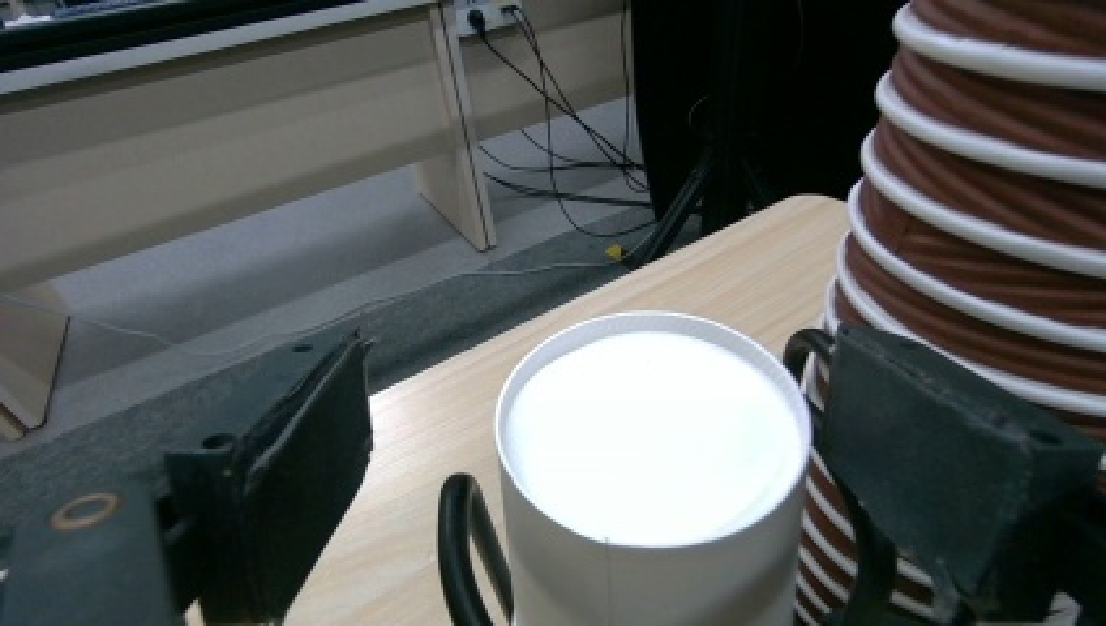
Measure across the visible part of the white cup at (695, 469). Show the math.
Actual size: about 5.0 cm
Edge pixels: (502, 469), (804, 469)
Apparent size = 804 - 502 = 302 px
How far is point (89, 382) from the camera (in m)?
1.395
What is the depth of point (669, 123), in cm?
132.8
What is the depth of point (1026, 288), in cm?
10.1
